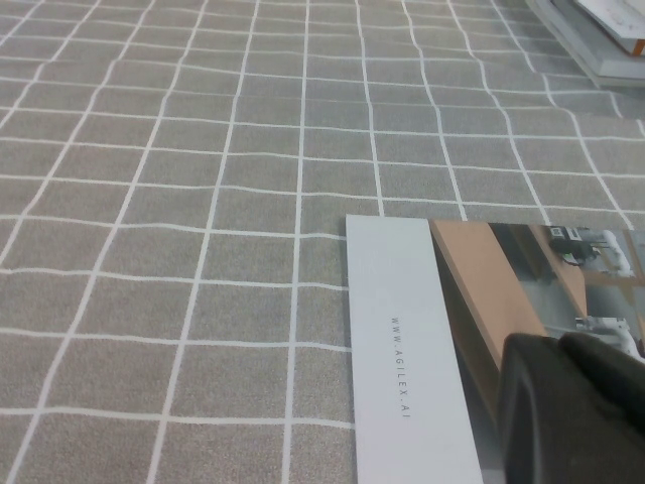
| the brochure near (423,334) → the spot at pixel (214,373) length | 3.6 inches. |
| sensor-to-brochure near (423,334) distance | 10.4 inches. |
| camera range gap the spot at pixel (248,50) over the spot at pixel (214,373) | 9.3 inches. |
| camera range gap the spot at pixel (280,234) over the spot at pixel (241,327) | 1.9 inches. |
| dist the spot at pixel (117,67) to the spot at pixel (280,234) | 9.2 inches. |
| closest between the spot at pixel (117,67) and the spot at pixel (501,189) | The spot at pixel (501,189). |
